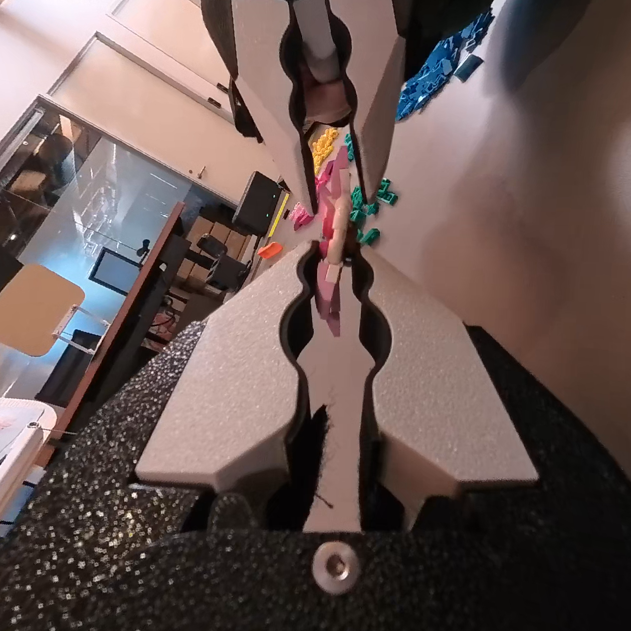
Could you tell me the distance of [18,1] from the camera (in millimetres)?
3678

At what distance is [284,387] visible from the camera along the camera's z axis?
80 millimetres

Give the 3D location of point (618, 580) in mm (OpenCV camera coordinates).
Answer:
(40, 34, 53)

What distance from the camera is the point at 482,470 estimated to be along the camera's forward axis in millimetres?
66

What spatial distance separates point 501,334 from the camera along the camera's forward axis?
15.5cm

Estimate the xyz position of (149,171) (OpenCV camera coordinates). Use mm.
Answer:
(-1682, -1508, 4125)

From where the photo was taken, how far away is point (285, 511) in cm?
22.8

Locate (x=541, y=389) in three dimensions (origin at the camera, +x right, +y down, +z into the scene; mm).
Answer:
(45, 14, 78)

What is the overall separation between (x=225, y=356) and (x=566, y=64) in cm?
21.6

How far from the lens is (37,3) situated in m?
3.75

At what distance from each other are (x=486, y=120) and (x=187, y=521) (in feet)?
0.83

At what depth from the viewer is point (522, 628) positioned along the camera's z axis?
0.05m

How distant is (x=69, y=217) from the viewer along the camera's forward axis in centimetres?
376.9

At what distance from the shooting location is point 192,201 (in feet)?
14.13
